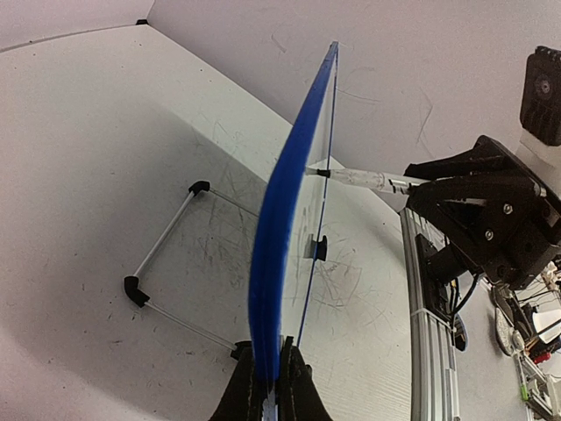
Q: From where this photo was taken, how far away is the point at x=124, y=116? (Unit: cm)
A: ~32.4 cm
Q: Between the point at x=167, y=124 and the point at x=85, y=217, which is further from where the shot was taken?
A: the point at x=167, y=124
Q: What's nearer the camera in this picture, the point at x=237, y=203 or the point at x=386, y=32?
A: the point at x=237, y=203
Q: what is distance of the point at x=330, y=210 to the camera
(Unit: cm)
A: ~45.7 cm
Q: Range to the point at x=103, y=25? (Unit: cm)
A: ~46.1 cm
